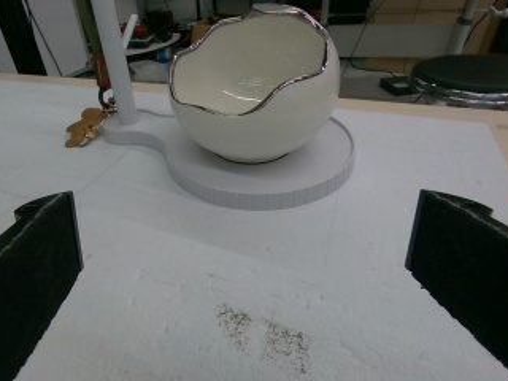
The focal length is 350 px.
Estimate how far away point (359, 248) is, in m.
0.22
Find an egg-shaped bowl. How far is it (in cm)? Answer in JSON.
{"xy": [251, 88], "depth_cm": 30.6}
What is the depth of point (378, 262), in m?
0.21
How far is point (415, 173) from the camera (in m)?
0.28
